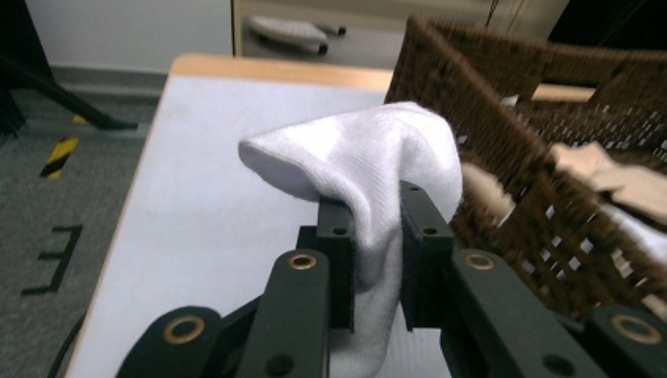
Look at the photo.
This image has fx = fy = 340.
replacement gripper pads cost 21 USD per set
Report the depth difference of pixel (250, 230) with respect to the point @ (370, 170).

14.9 cm

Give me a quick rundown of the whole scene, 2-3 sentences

A dark two-fingered gripper is pinching a piece of white cloth over a white tabletop with a wooden edge. A brown woven basket with some light-coloured items in it is on the right. The floor on the left is grey, with black and yellow striped tape and some dark tape marks.

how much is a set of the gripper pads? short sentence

A set of gripper pads costs 21 USD.

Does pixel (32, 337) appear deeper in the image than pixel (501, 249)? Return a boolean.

true

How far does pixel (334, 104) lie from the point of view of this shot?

39.0 cm

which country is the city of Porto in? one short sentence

Porto is in Portugal.

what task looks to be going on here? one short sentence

The gripper is handling a white cloth item next to a basket, possibly sorting laundry.

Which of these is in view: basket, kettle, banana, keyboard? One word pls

Basket

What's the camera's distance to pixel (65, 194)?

96.0 cm

